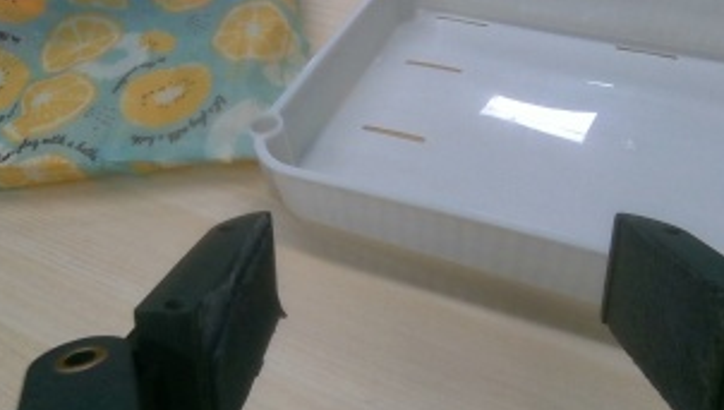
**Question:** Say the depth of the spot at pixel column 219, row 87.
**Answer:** 30.0cm.

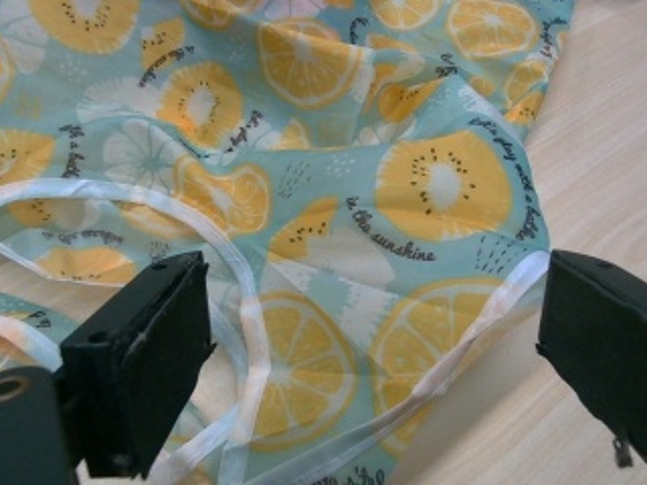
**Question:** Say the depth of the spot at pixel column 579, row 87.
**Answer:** 23.5cm.

